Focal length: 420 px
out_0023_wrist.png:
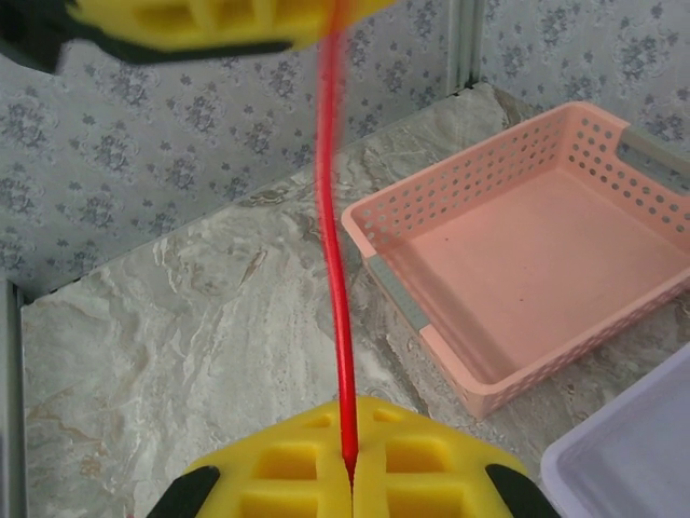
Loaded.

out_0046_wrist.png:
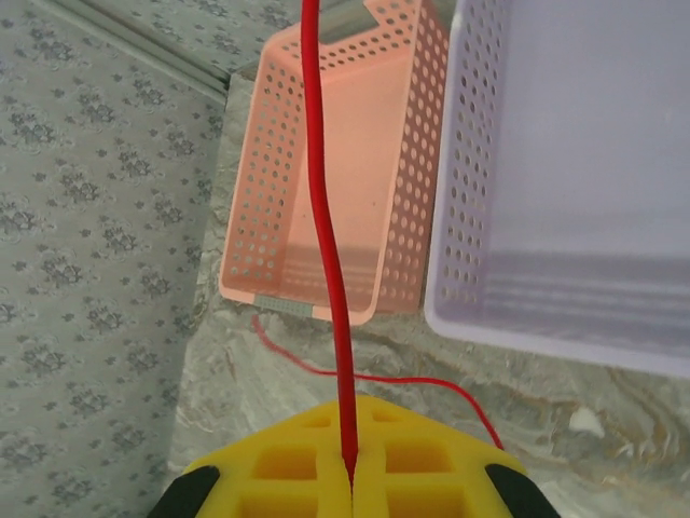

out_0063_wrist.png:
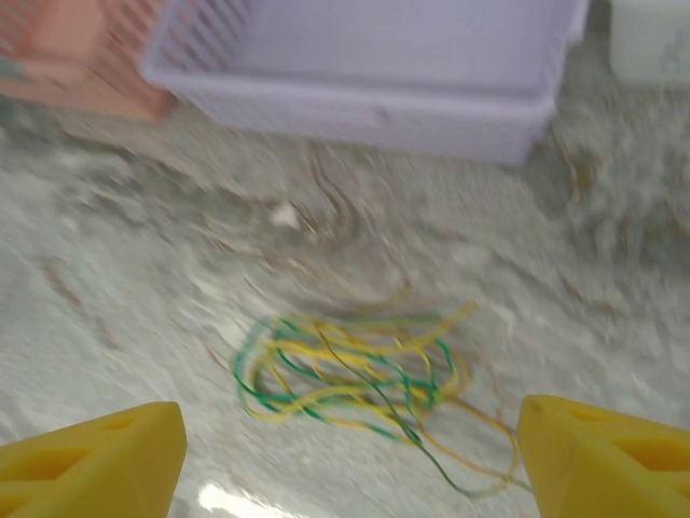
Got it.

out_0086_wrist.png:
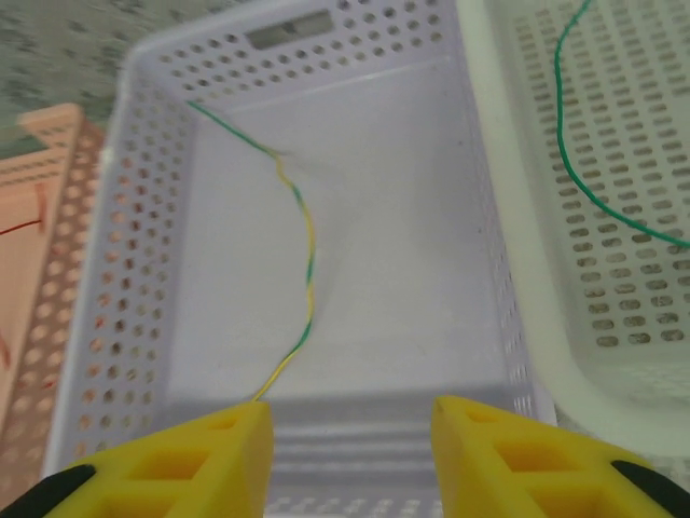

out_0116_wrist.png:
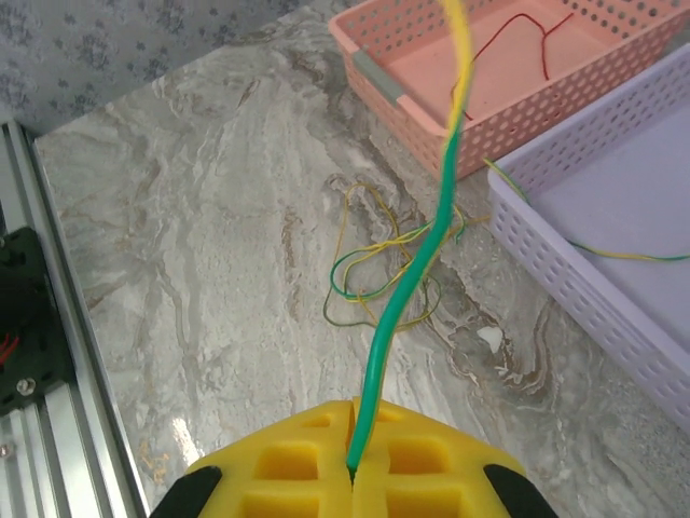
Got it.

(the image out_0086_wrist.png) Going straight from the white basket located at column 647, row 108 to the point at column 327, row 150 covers 22.1 centimeters.
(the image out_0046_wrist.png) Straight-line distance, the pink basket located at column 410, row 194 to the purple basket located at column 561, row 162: 11.9 centimeters.
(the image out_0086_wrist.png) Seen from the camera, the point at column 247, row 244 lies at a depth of 32.9 centimeters.
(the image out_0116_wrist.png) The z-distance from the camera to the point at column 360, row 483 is 5.9 centimeters.
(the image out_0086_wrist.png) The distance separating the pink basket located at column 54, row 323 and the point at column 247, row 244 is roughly 14.1 centimeters.
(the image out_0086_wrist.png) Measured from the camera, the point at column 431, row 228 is 28.9 centimeters away.
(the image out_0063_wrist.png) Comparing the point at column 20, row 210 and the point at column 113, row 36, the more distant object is the point at column 20, row 210.
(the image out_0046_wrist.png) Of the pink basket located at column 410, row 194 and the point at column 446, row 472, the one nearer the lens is the point at column 446, row 472.
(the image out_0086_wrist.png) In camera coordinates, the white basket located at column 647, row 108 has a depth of 27.0 centimeters.
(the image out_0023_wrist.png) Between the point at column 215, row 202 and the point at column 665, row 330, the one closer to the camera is the point at column 665, row 330.
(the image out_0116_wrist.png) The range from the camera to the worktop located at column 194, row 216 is 44.1 centimeters.
